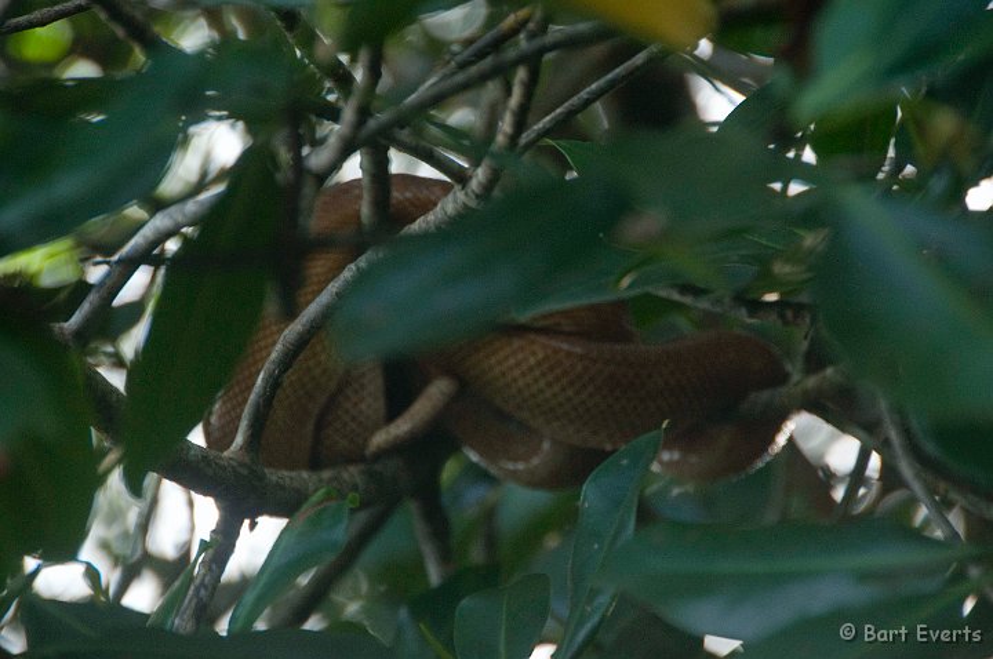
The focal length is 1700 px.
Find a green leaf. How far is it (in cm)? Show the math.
Location: (775, 571)
Edge pixels: (602, 579), (985, 552)
Size in the image = √((985 - 602)² + (579 - 552)²) = 384 px
True size ≈ 16.0 cm
Depth = focal length · true size / size in the image = 1700 · 16.0 / 384 = 70.8 cm
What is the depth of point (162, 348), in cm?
72.0
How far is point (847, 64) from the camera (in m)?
0.60
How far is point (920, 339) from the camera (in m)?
0.57
